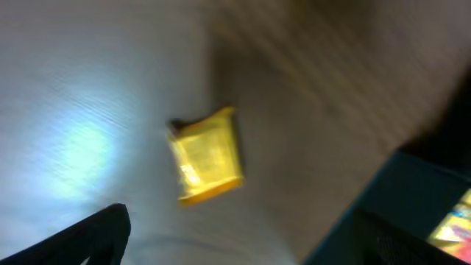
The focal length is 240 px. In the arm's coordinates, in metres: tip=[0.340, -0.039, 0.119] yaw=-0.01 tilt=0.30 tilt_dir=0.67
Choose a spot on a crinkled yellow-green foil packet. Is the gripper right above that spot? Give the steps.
Crinkled yellow-green foil packet: at (203, 140)
Where the gripper would land: (205, 141)
Gap right in the picture ≈ -0.001 m
Gap up in the picture ≈ 0.001 m
Picture right, in the arm's axes = (cos(yaw), sin(yaw)) = (cos(-0.01), sin(-0.01)) = (1.000, -0.010)
Picture up, in the arm's axes = (-sin(yaw), cos(yaw)) = (0.010, 1.000)
Move = gap right · picture right + gap up · picture up = -0.001 · (1.000, -0.010) + 0.001 · (0.010, 1.000) = (-0.001, 0.001) m
Goal = tip + move = (0.340, -0.039) + (-0.001, 0.001) = (0.339, -0.038) m
Distance to move = √((-0.001)² + 0.001²) = 0.001 m
Lined up (within 0.02 m)? 0.001 < 0.02, so yes
